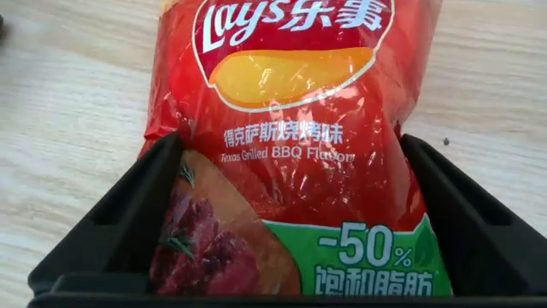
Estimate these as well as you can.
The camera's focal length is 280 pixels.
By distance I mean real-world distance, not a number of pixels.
I'm wondering how far point (x=443, y=21) is from point (x=444, y=47). Tell me briefly. That's roughly 0.6 in.
What's the depth of point (x=446, y=33) in this frame? Tell me briefly. Around 6.0 in.
I'm trying to tell which is farther from the camera, point (x=443, y=21) or point (x=182, y=22). Tell me briefly. My answer is point (x=443, y=21).
What is the distance between the camera and point (x=141, y=35)? Tell me briefly. Close to 6.4 in.
What's the length of the vector from point (x=182, y=22) to point (x=446, y=33)? Tell me briefly. It's about 5.5 in.
Less than 10 in between the lens and point (x=444, y=47)? yes
